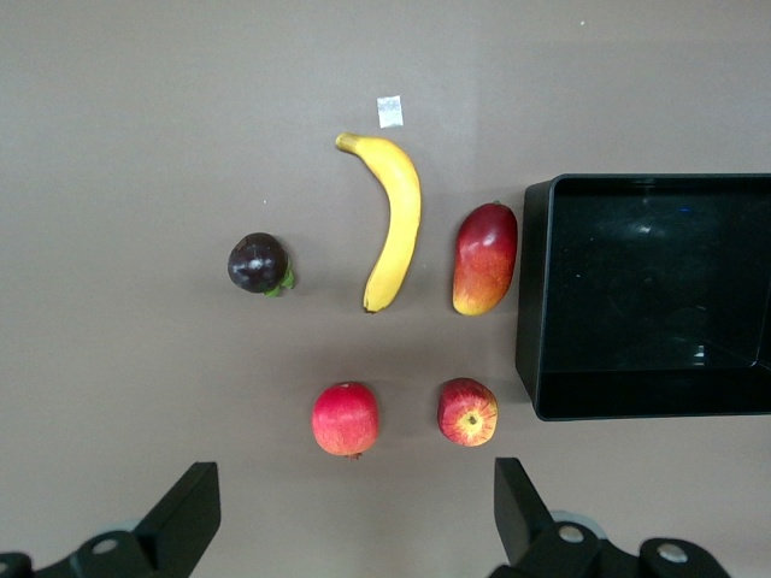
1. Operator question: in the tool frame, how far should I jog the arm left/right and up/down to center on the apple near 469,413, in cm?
Right 9.6 cm, down 9.6 cm
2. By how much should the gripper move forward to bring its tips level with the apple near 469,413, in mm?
Around 331 mm
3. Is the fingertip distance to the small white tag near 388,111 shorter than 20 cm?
No
